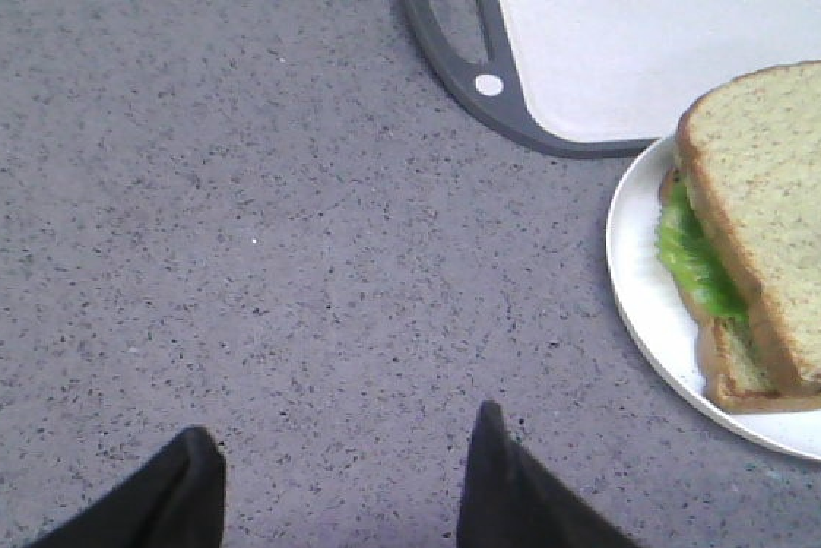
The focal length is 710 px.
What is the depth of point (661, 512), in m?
0.291
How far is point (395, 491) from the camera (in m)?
0.292
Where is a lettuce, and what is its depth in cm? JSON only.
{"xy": [687, 255], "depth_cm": 32.6}
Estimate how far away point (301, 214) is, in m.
0.357
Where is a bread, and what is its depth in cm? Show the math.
Location: (753, 138)
Endpoints: (750, 75), (750, 395)
Span in pixels = 395 − 75 = 320 px
Physical span ≈ 14.3 cm
Depth = focal length × physical span ÷ span in pixels = 710 × 14.3 ÷ 320 = 31.7 cm
